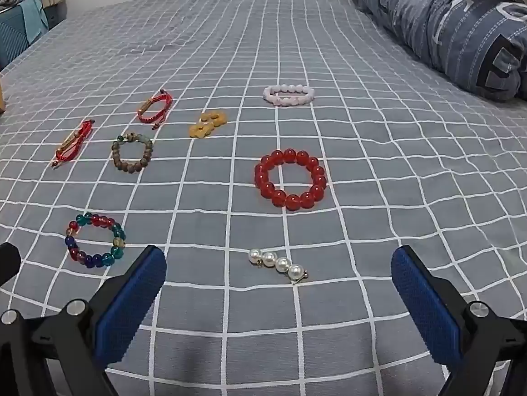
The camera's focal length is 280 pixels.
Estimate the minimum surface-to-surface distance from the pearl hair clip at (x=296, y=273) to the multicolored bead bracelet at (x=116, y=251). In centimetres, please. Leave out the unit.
10.6

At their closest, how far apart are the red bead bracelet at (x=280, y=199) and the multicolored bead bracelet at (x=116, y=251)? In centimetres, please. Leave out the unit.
13.0

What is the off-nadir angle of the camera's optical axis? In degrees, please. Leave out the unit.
43

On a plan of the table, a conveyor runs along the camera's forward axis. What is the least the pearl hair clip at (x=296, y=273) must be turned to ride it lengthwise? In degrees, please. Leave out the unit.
59

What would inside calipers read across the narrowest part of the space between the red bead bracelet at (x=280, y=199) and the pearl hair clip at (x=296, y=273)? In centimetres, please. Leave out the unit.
5.1

